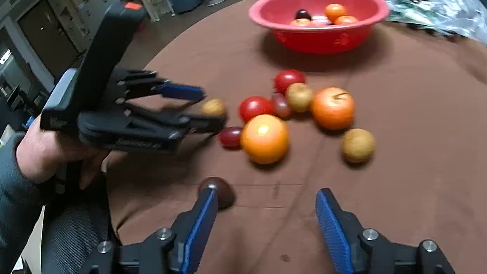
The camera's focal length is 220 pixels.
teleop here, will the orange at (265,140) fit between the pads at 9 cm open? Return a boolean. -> true
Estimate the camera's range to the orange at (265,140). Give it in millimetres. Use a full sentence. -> From the lens, the orange at (265,140) is about 160 mm away.
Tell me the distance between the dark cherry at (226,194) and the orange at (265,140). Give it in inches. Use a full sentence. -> The actual distance between the dark cherry at (226,194) and the orange at (265,140) is close to 2 in.
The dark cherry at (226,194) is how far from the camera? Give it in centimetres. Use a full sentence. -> The estimated depth of the dark cherry at (226,194) from the camera is 16 cm.
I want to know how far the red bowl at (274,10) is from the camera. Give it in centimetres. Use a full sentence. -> The camera is separated from the red bowl at (274,10) by 30 cm.
